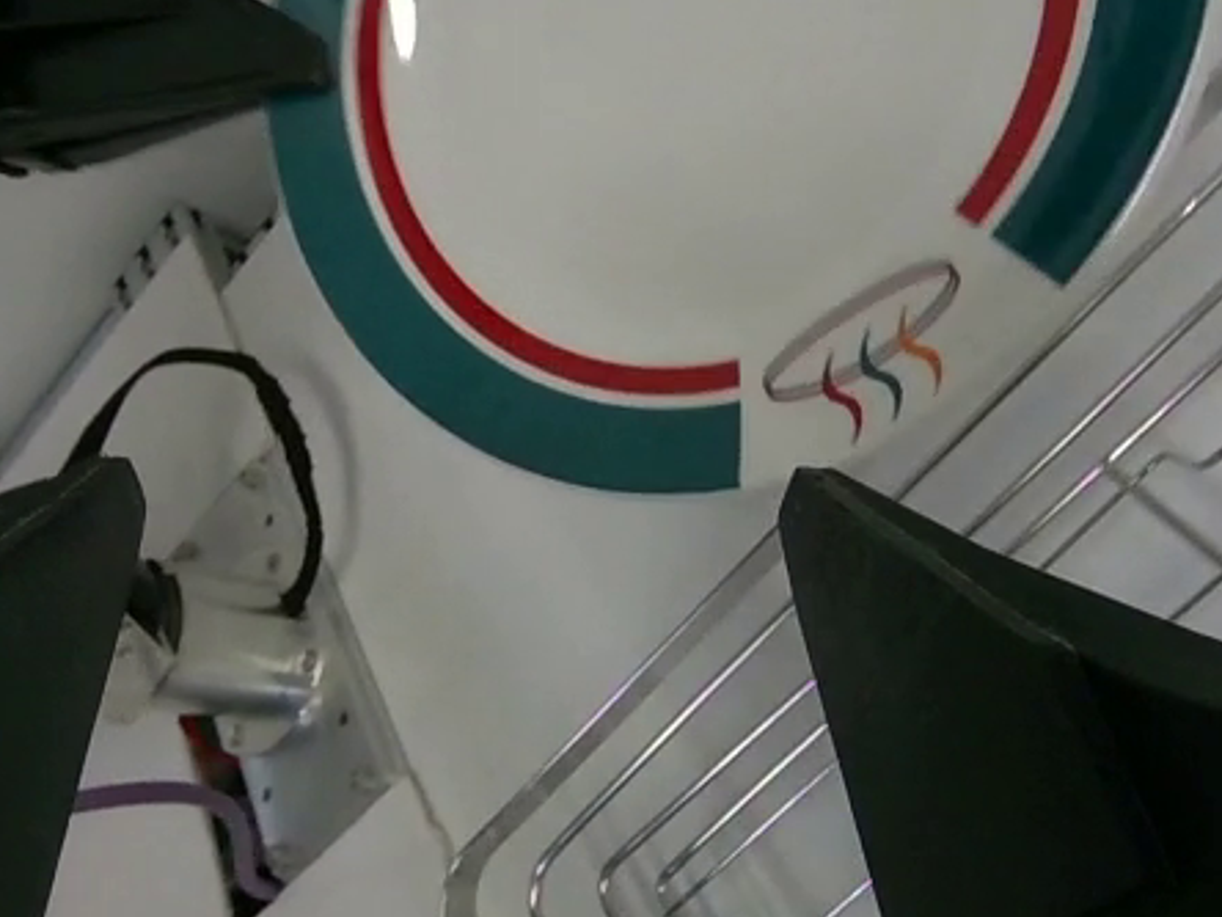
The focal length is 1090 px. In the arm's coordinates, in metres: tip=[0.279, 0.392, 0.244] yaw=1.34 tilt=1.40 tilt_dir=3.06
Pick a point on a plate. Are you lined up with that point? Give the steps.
Plate: pixel (730, 26)
Where the gripper would land if lowered straight down: (1017, 714)
Gap right in the picture ≈ 0.028 m, ignoring height (the point only appears left of the landing spot because of the viewpoint)
Gap up in the picture ≈ 0.107 m
Picture right, in the arm's axes = (cos(yaw), sin(yaw)) = (cos(1.34), sin(1.34)) = (0.229, 0.973)
Picture up, in the arm's axes = (-sin(yaw), cos(yaw)) = (-0.973, 0.229)
Move = gap right × picture right + gap up × picture up = 0.028 × (0.229, 0.973) + 0.107 × (-0.973, 0.229) = (-0.098, 0.052) m
Target = tip + move = (0.279, 0.392) + (-0.098, 0.052) = (0.181, 0.444) m
Length of the move = √((-0.098)² + 0.052²) = 0.111 m
Lined up (within 0.02 m)? 0.111 ≥ 0.02, so no
